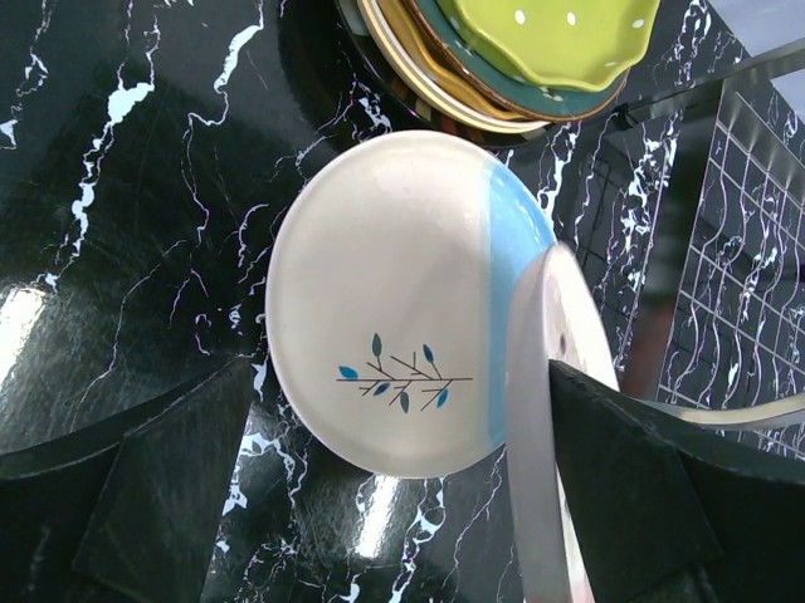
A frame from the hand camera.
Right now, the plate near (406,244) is sixteen centimetres from the gripper tips.
